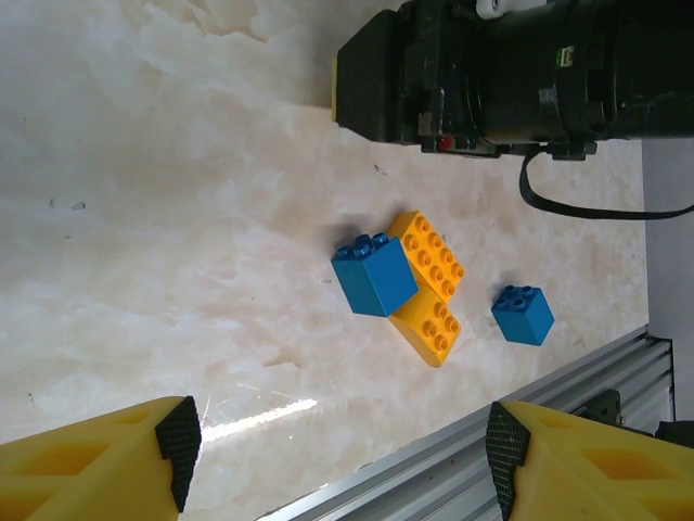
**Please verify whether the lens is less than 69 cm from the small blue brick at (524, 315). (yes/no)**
yes

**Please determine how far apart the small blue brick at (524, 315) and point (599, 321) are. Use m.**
0.216 m

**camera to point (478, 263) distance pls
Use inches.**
14.0 in

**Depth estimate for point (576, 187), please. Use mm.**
460 mm

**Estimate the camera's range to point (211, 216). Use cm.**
22.1 cm

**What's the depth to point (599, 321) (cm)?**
49.2 cm

